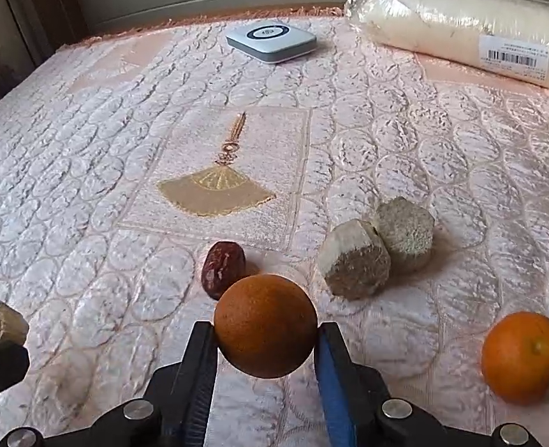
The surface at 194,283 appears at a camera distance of 7 inches.
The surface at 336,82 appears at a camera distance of 12 inches.
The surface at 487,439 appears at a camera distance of 3 inches.
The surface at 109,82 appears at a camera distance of 15 inches.
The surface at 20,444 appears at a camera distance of 2 inches.
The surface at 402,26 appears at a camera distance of 11 inches.
